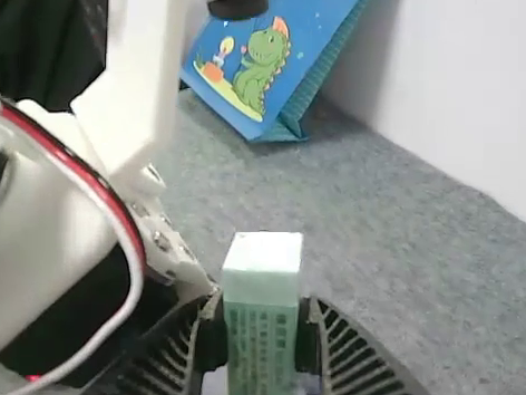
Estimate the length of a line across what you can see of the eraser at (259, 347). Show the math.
Physical span ≈ 1.6 cm
Edge pixels: (228, 346), (294, 349)
Span in the image = √((294 − 228)² + (349 − 346)²) = 66 px
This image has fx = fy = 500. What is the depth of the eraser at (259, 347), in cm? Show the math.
Depth = focal length × physical span / span in the image = 500 × 1.6 / 66 = 12.1 cm
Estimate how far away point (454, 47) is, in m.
0.505
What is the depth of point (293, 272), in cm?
10.9
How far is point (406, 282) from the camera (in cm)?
42.1
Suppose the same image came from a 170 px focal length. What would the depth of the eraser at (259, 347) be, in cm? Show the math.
Depth = focal length × physical span / span in the image = 170 × 1.6 / 66 = 4.1 cm
